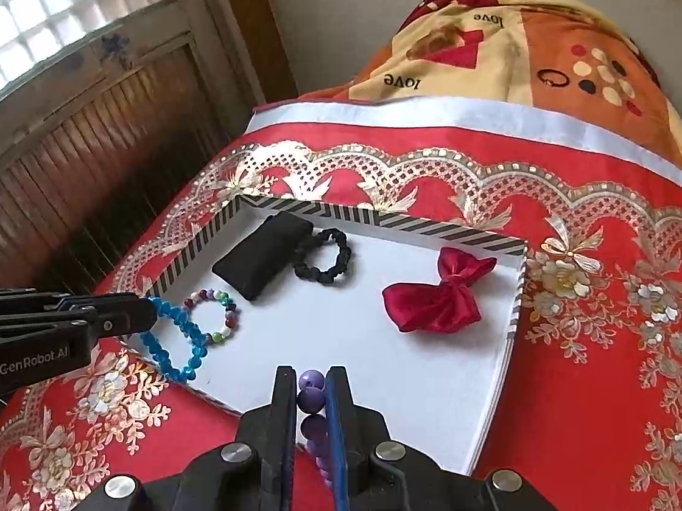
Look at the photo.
Determine the physical width of the black scrunchie at <310, 273>. Report lengths in m.
Answer: roughly 0.056 m
Can you measure the red bow at <446, 306> to the black scrunchie at <310, 273>? Report lengths in m.
Answer: roughly 0.136 m
